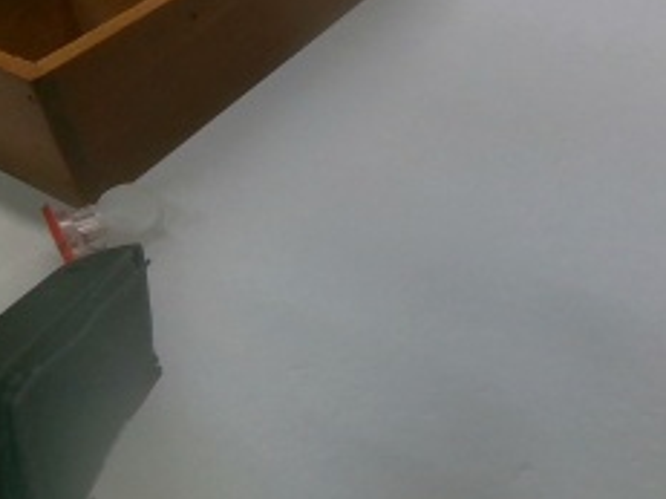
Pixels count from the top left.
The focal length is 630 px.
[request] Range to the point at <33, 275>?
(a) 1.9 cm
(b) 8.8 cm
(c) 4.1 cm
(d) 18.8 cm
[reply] (d)
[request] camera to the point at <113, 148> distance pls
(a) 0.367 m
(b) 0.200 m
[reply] (b)
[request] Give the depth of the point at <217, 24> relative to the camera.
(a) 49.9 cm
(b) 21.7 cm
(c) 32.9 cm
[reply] (b)
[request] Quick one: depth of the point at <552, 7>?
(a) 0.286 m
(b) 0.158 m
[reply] (a)
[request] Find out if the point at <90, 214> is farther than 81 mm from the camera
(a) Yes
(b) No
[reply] (a)
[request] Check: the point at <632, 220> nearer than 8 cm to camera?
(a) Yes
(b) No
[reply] (b)
